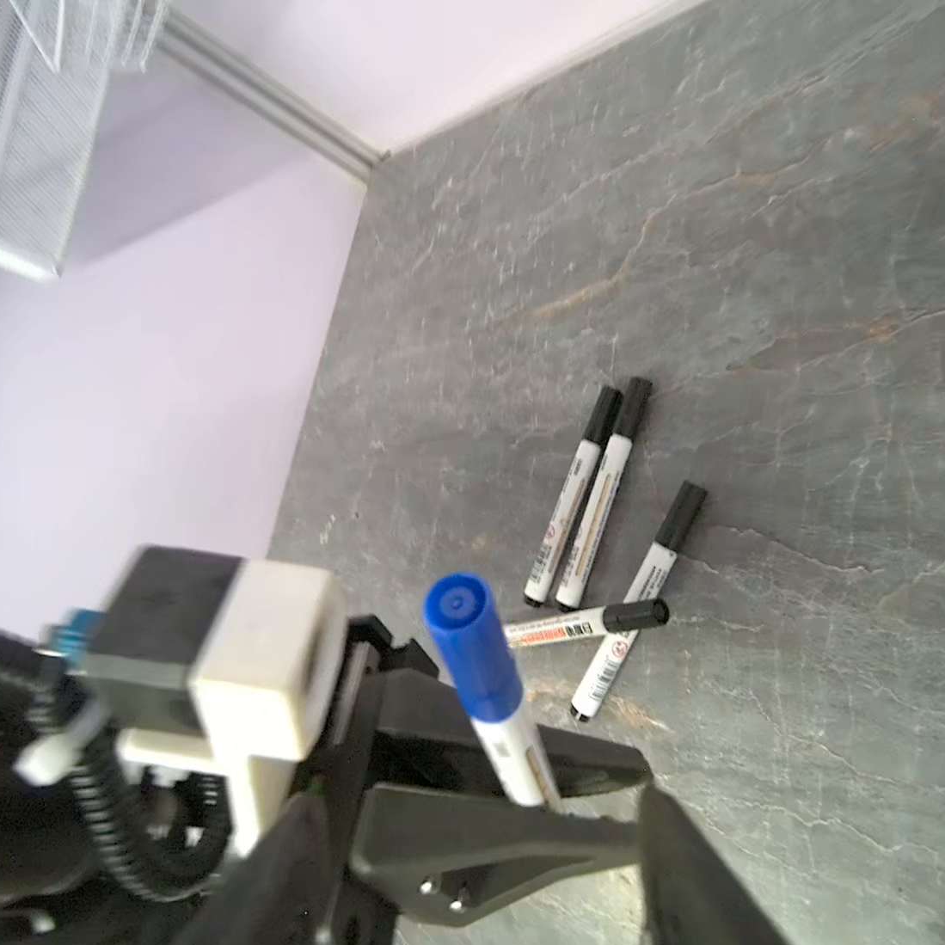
(1) Sliding the blue cap at [463, 617] away from the black cap at [686, 506]? Push it right or left, as the camera sees it?
Solution: Left
(2) Does the left half of the photo contain more or less of the black cap at [686, 506] than the right half?
Solution: Less
